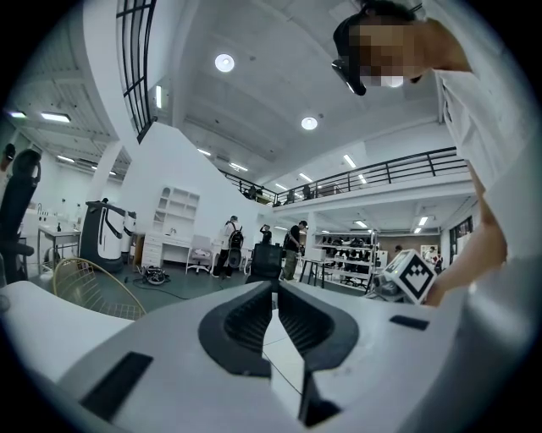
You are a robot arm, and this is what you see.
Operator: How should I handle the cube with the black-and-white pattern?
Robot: Hold it by its edges or plain areas so your fingers don't cover the printed pattern.
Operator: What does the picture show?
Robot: A fisheye view of a bright, white workshop with a gripper in front, a person leaning in on the right, and other people and shelves behind.
Operator: The railed gallery at <381, 173> and the point at <220, 245>: distance (meters)? Digits only.
Robot: 5.19
Operator: Estimate how far from the lens the railed gallery at <381, 173> is. (in meters) Digits only.
Robot: 3.16
Operator: Give the depth of the point at <229, 232> relative to the camera. (in meters) Digits only.
Robot: 3.01
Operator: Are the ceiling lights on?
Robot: Yes, they're lit.
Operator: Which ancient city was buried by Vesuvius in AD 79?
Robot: Pompeii was buried by the eruption, along with nearby towns such as Herculaneum.
Operator: Please report the distance between the lens and the point at <378, 197>. (in meters) Digits only.
Robot: 2.86
